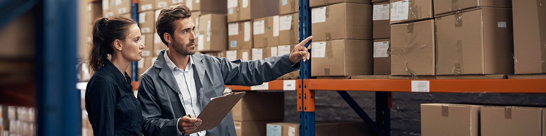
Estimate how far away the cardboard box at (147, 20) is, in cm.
460.9
